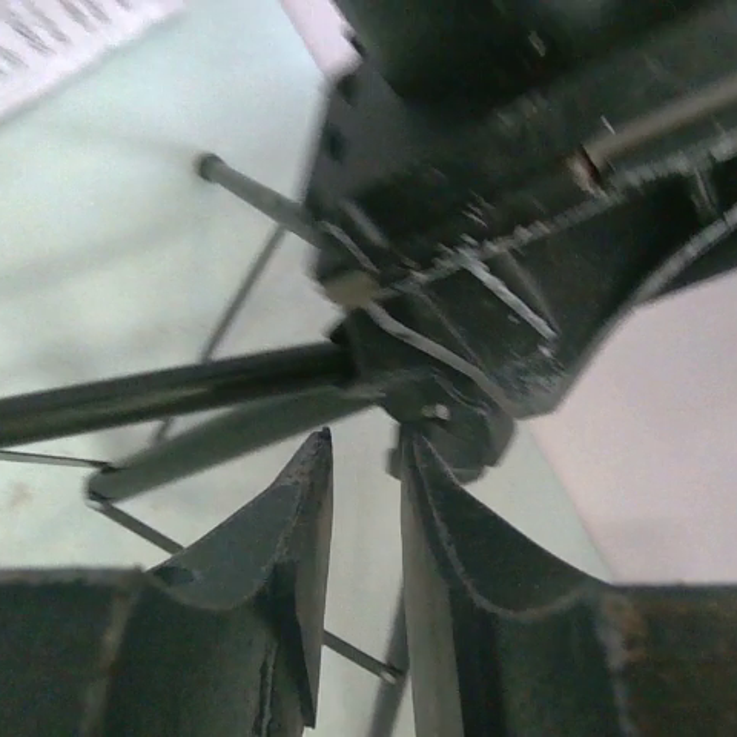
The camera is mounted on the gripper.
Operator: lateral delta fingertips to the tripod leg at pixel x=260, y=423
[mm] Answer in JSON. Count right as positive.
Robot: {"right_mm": -38}
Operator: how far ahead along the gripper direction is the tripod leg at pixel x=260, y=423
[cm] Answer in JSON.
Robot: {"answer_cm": 5.3}
